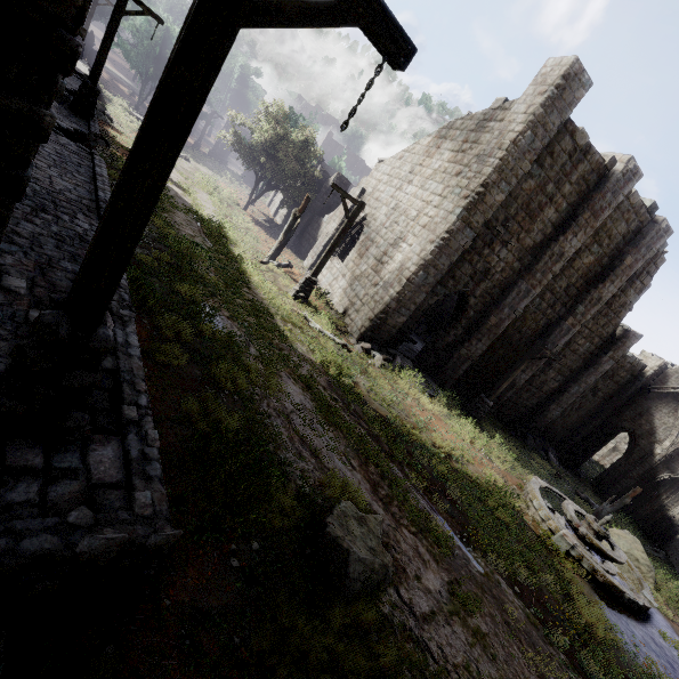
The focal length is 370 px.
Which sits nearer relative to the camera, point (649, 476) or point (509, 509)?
point (509, 509)

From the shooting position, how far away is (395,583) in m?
5.54

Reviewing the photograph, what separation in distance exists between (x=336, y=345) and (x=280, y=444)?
23.9 ft

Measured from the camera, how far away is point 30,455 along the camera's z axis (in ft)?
10.6

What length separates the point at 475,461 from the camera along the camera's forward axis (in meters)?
12.2

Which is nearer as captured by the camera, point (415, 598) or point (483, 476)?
point (415, 598)

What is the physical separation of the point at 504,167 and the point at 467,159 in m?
2.28

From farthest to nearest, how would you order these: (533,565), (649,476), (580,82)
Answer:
(649,476), (580,82), (533,565)

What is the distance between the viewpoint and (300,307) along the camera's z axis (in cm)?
1488

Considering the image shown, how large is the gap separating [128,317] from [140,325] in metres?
1.81

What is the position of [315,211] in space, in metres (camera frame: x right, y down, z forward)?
(-1.78, -9.40, 27.05)

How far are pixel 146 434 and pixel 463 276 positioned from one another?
14684mm

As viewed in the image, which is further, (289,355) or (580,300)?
(580,300)

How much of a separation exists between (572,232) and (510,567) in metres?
14.0

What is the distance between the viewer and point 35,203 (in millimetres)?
6950

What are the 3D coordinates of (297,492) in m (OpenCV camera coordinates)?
(-0.67, 2.43, 5.74)

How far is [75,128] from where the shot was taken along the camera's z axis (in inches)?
488

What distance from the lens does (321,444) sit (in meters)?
7.46

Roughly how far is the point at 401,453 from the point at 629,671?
599cm

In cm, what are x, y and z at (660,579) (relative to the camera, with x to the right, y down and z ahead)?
(1196, 895, 1363)

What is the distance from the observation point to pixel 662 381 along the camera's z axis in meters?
23.6

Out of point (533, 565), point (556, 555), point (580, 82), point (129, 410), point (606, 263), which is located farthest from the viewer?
point (606, 263)

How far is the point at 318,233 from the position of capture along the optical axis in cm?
2525
